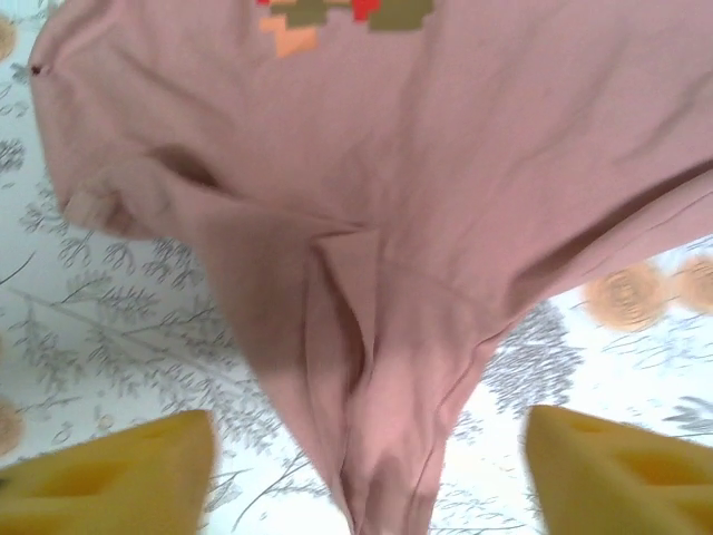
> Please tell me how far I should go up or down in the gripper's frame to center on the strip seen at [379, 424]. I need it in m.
0.085 m down
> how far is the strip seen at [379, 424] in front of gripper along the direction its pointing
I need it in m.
approximately 0.084 m
